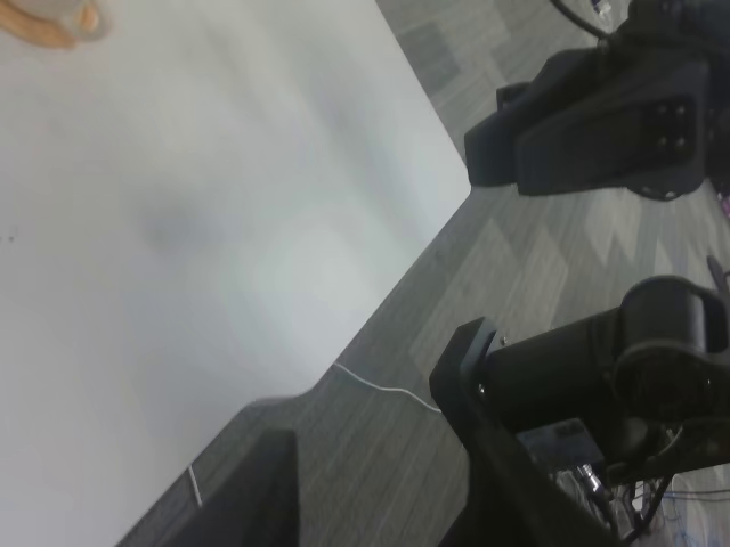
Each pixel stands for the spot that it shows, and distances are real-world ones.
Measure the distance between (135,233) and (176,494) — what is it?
4.63 inches

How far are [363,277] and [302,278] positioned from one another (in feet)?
0.173

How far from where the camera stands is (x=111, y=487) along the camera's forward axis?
0.902 ft

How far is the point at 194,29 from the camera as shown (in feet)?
1.292

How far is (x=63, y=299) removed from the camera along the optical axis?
0.286 m

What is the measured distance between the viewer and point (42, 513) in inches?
9.99

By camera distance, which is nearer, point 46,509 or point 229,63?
point 46,509

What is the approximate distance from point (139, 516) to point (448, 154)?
0.376 m

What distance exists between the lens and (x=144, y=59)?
359mm

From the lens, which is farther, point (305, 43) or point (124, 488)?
point (305, 43)

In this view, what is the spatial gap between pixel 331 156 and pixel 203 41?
0.337ft

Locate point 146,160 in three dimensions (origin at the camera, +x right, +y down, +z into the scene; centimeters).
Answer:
(-10.6, -5.4, 33.9)

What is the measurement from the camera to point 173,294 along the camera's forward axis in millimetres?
325

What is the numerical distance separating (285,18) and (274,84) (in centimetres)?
6.0

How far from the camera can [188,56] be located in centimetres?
38.3

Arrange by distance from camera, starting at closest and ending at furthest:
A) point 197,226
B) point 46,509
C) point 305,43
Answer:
1. point 46,509
2. point 197,226
3. point 305,43

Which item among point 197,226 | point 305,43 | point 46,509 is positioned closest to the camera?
point 46,509

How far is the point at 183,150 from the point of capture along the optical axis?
358mm

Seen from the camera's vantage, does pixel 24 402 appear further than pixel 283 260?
No

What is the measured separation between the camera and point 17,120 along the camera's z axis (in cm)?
29.7

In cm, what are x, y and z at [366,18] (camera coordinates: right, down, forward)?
(0.2, -19.4, 53.5)

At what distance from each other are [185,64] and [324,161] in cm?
10.3

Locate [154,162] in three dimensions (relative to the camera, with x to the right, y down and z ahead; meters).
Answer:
(-0.103, -0.054, 0.343)
